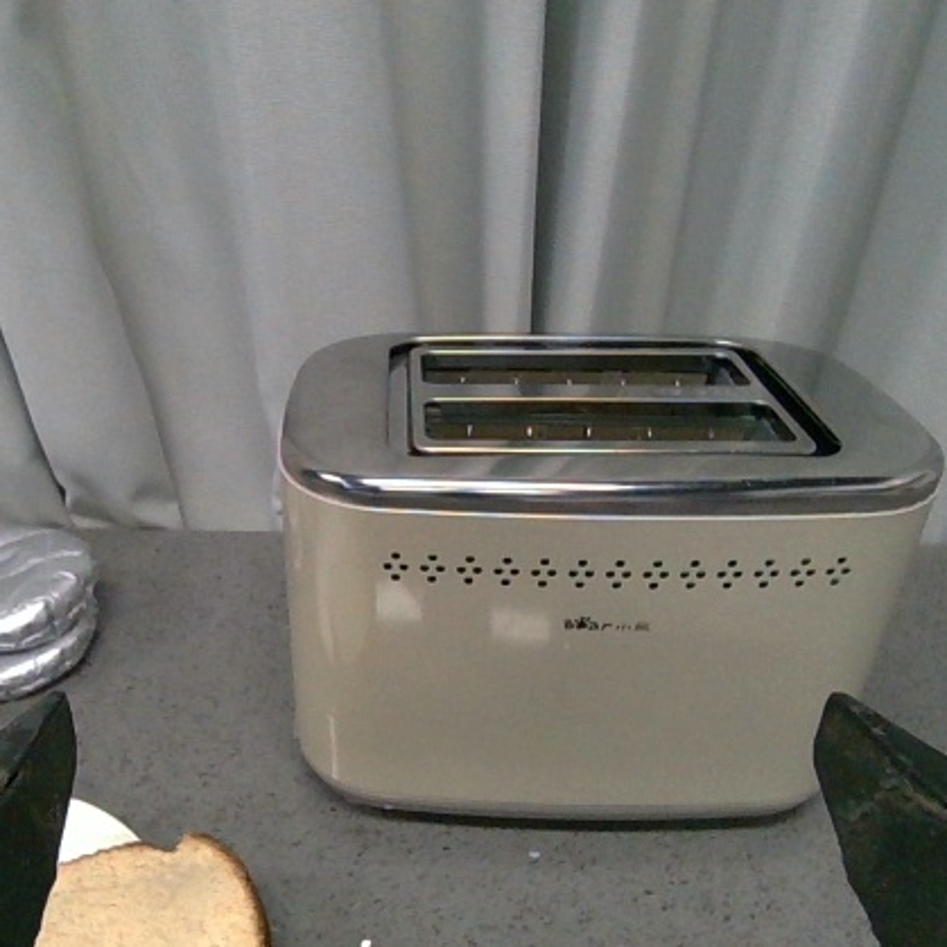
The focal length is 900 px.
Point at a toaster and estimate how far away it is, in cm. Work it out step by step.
Pixel: (595, 566)
Endpoints: (288, 572), (900, 582)
Size in the image = √((900 - 288)² + (582 - 572)²) = 612 px
Real size ≈ 23.6 cm
Depth = focal length · real size / size in the image = 900 · 23.6 / 612 = 34.7 cm
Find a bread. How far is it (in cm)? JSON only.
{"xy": [154, 945], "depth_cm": 32.9}
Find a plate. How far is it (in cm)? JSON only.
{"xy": [93, 830], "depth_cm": 39.4}
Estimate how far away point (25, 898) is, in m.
0.087
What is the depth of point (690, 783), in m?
0.388
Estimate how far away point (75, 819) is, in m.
0.399
